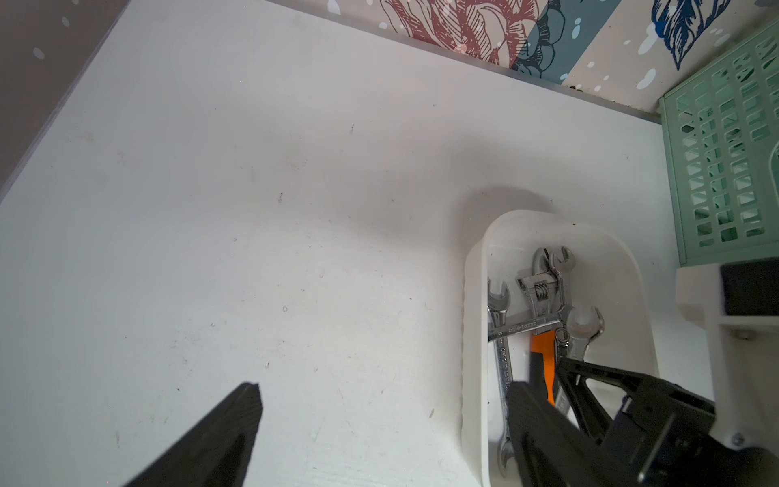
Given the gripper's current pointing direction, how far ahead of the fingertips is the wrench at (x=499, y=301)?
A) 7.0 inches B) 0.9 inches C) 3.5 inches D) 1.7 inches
A
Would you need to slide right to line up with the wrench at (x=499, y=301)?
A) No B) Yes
B
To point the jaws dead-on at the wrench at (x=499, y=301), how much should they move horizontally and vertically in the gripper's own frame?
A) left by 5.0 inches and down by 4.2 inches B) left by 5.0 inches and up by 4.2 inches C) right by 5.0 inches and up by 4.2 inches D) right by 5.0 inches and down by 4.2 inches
D
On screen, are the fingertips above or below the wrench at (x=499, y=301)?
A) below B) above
A
